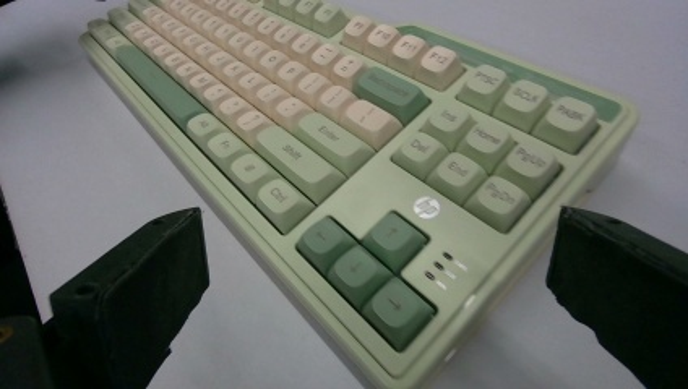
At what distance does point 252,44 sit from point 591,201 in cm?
20.4

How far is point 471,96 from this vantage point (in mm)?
161

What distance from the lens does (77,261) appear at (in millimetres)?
183

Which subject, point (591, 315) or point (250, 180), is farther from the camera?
point (250, 180)

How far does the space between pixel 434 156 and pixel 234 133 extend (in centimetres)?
10.6

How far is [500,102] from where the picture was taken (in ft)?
0.503

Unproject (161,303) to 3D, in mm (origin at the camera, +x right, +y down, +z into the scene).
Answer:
(-37, 23, 72)

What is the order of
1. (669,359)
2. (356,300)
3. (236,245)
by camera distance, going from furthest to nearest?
(236,245) > (356,300) > (669,359)

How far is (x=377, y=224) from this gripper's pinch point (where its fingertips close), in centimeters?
2.1

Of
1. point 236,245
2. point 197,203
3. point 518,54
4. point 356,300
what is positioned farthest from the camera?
point 518,54

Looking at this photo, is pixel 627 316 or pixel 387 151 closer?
pixel 627 316

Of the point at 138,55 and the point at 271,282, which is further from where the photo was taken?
the point at 138,55

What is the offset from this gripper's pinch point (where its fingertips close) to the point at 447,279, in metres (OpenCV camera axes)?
(0.027, 0.023, 0.011)

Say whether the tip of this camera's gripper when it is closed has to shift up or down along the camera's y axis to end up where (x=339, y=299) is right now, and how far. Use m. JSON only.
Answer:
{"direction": "down", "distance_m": 0.030}

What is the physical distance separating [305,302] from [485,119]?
110mm

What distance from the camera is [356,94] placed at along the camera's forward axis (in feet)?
0.595

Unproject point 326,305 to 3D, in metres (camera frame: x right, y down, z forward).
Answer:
(-0.006, 0.039, 0.124)

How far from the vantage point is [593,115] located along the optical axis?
0.446ft

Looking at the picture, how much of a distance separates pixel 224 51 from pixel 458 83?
0.154 meters

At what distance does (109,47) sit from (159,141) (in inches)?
3.83

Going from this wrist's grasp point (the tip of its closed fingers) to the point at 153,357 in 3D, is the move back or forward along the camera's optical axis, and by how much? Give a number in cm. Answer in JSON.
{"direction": "back", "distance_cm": 4.3}

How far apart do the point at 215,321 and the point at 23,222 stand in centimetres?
14.9

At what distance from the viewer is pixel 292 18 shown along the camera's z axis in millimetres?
233

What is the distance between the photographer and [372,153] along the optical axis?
0.160 metres

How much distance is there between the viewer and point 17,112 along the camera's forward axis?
28.1cm

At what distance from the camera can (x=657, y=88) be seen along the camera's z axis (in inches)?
7.43

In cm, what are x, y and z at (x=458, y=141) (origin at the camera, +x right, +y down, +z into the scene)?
(4.9, -2.2, 15.0)
